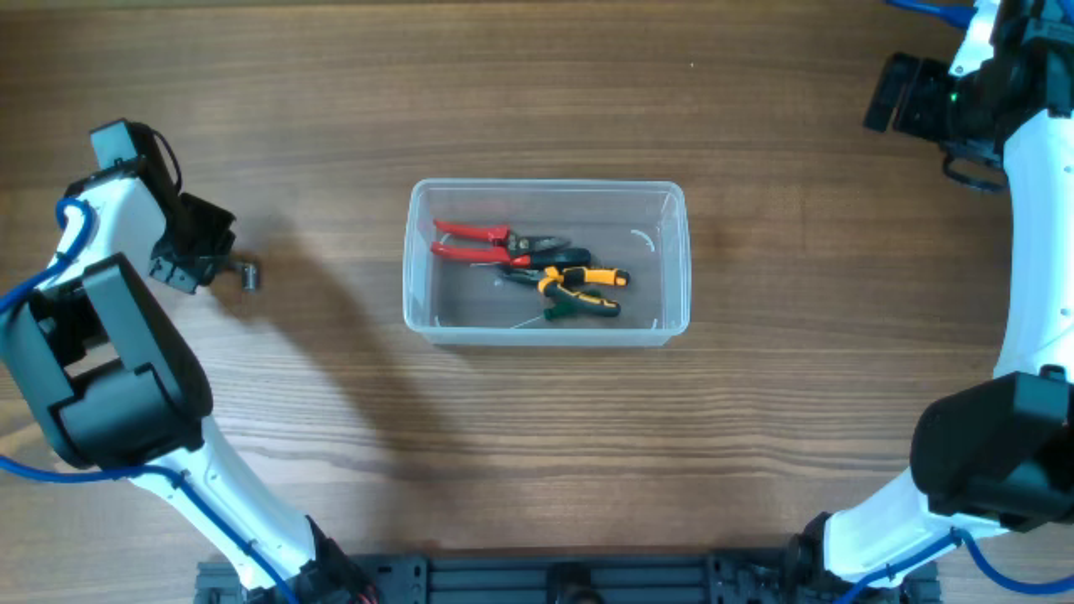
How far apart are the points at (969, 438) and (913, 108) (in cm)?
33.5
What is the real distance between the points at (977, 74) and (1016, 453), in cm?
33.1
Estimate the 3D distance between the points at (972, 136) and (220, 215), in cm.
75.0
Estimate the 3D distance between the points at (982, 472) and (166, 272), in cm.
79.1
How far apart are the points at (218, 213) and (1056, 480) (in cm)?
80.8
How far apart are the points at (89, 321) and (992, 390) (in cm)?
58.1
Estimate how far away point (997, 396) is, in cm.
43.6
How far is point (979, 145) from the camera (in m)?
0.667
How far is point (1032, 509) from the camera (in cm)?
47.4
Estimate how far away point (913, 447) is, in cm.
52.6
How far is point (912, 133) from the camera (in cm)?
67.1
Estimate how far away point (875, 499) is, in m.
0.620
